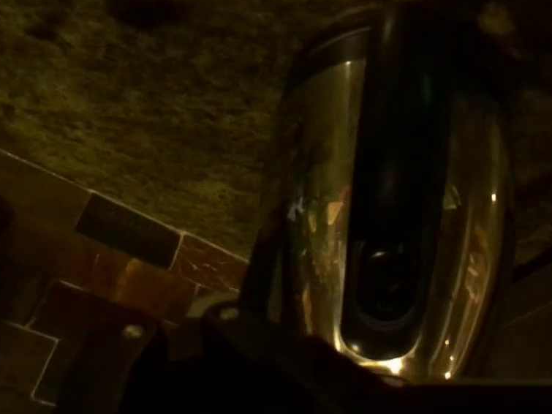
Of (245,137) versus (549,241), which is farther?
(549,241)

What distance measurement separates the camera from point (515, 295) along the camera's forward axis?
51.0 centimetres

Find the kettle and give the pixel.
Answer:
(316, 149)

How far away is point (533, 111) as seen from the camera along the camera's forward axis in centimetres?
36.5

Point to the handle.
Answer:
(401, 172)

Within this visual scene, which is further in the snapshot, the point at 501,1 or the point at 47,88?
the point at 47,88

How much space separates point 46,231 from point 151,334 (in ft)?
1.391

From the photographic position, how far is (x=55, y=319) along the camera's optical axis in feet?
1.526

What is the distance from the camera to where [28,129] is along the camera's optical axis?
479 millimetres

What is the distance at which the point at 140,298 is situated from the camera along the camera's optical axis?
1.673ft

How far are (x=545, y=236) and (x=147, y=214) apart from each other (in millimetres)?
382

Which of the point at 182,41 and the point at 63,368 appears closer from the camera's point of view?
the point at 182,41

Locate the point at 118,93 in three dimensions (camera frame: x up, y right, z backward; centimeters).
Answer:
(8.8, -12.1, -42.6)

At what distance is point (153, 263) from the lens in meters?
0.532

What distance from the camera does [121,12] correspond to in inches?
14.44

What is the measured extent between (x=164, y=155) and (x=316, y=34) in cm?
18.8

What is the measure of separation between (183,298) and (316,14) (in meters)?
0.308

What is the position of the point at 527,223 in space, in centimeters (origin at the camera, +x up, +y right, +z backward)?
(-1.5, 22.3, -46.0)

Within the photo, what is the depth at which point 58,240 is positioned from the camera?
0.495 metres
